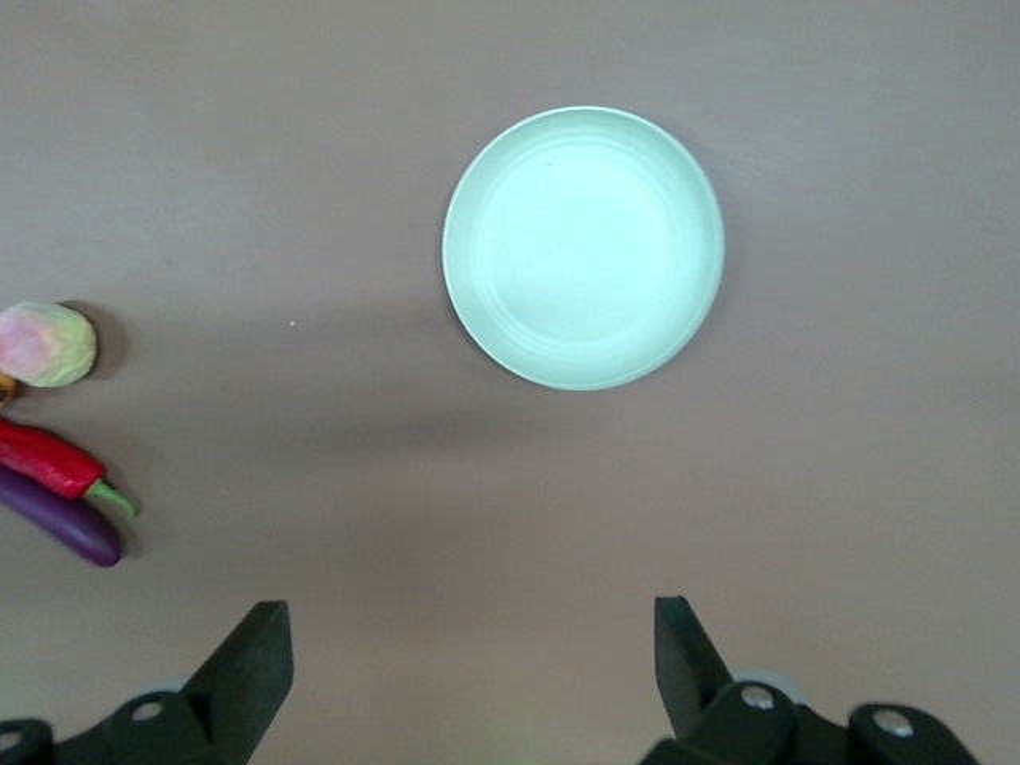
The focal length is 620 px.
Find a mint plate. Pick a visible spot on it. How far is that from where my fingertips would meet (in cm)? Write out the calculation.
Where the fingertips would meet: pixel (473, 609), depth ≈ 16.4 cm
Mint plate: pixel (584, 247), depth ≈ 52.0 cm
Ahead = object depth - fingertip depth = 52.0 - 16.4 = 35.6 cm
Right of the fingertips ≈ 7.0 cm
Down from the fingertips ≈ -17.5 cm
Straight-line distance = sqrt(ahead^2 + right^2 + down^2) = sqrt(35.6^2 + 7.0^2 + (-17.5)^2) = 40.3 cm
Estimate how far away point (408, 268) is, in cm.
54.1
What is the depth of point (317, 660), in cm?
63.9
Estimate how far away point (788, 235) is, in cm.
50.5
